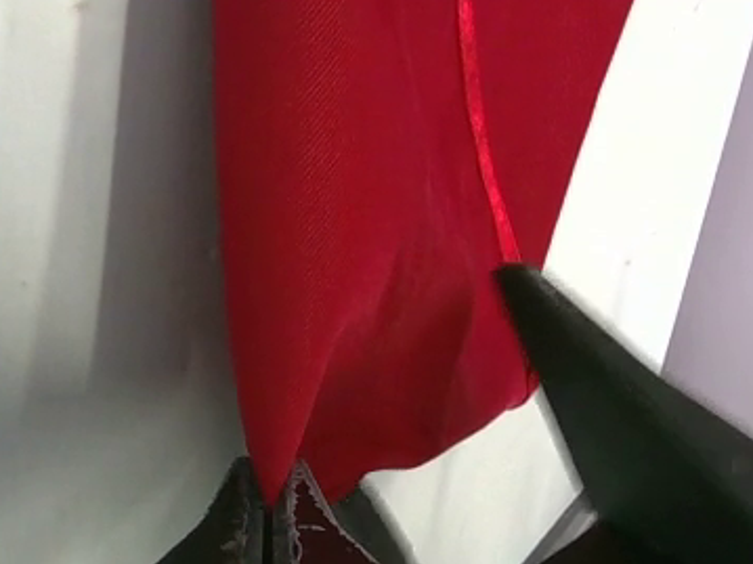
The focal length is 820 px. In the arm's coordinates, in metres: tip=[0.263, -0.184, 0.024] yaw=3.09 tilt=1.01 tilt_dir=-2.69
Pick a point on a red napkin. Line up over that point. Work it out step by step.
Red napkin: at (418, 19)
Spot straight below the gripper: (164, 435)
Error right in the picture ≈ 0.077 m
Error up in the picture ≈ 0.073 m
Picture right, in the arm's axes = (cos(yaw), sin(yaw)) = (cos(3.09), sin(3.09)) = (-0.999, 0.052)
Picture up, in the arm's axes = (-sin(yaw), cos(yaw)) = (-0.052, -0.999)
Move = error right × picture right + error up × picture up = 0.077 × (-0.999, 0.052) + 0.073 × (-0.052, -0.999) = (-0.081, -0.069) m
New position = tip + move = (0.263, -0.184) + (-0.081, -0.069) = (0.182, -0.253) m
Distance to move = √((-0.081)² + (-0.069)²) = 0.106 m
Lined up before the move (within 0.02 m)? 0.106 ≥ 0.02, so no
